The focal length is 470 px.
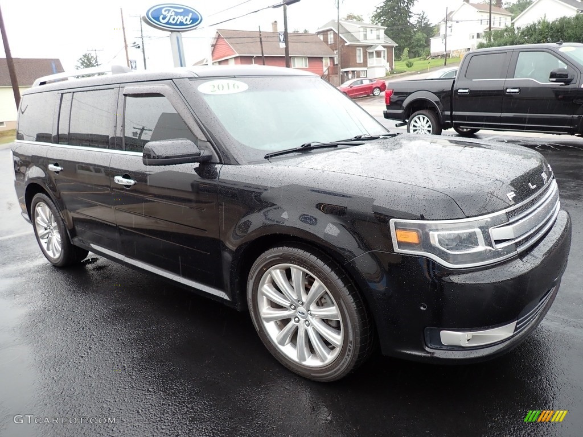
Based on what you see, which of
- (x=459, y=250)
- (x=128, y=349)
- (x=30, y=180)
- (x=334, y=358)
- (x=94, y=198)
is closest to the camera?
(x=459, y=250)

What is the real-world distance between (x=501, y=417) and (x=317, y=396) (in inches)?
37.4

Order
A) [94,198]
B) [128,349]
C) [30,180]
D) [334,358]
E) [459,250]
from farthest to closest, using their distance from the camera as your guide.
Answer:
[30,180] → [94,198] → [128,349] → [334,358] → [459,250]

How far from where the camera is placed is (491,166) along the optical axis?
2.65 metres

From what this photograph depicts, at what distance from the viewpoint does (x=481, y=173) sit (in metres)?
2.50

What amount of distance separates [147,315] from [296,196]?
1.92 meters

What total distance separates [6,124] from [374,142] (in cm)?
5459

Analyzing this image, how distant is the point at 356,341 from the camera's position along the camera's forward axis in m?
2.43

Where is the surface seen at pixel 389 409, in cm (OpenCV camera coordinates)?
(52, 101, 247)

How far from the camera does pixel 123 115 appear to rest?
3590mm

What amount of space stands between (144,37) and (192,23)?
35.3m

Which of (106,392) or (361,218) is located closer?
(361,218)

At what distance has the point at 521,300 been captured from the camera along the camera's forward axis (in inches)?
88.6

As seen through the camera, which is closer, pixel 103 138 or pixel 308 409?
pixel 308 409

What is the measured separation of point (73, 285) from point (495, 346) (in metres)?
3.80

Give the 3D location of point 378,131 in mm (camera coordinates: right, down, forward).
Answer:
(708, -708, 3814)

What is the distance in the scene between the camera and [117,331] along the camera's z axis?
11.6 feet

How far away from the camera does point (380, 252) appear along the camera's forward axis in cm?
225

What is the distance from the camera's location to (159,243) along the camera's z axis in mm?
3387

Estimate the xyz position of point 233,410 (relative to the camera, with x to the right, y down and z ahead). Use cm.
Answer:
(-32, 105, 255)

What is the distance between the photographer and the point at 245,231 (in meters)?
2.73

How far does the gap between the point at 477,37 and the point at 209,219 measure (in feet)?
266

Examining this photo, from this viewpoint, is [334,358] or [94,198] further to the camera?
[94,198]
